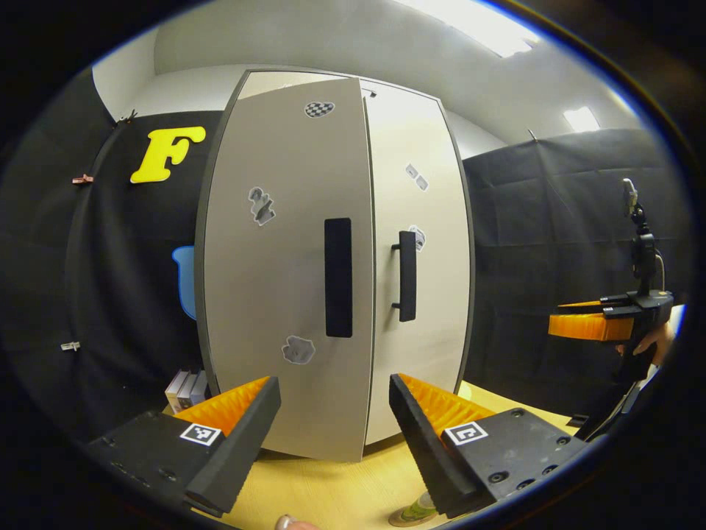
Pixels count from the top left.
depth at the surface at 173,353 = 59.5 cm
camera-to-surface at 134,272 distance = 54.3 cm
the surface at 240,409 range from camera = 9.1 cm
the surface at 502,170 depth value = 77.7 cm
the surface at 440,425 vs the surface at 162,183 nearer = the surface at 440,425
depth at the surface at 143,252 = 56.4 cm
